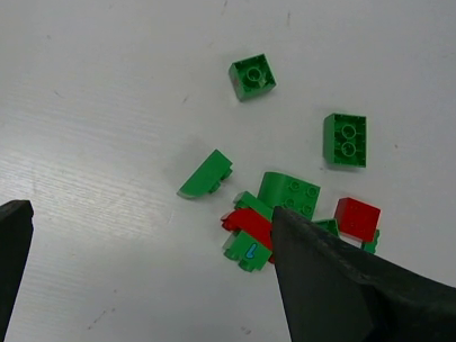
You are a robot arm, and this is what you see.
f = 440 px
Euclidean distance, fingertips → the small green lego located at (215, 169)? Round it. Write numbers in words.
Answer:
nine inches
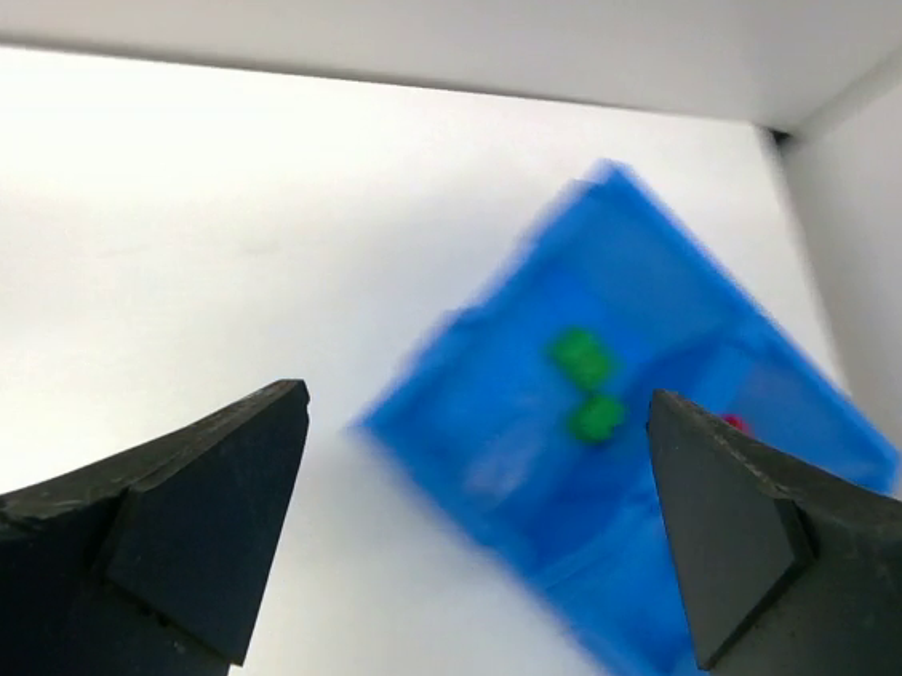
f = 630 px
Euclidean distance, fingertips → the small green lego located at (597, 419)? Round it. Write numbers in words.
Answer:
thirteen inches
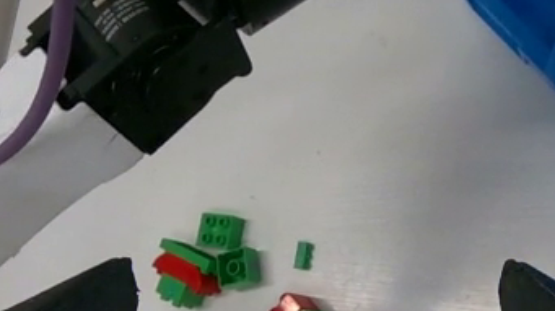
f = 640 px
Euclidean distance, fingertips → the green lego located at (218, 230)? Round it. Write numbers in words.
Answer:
eighteen inches
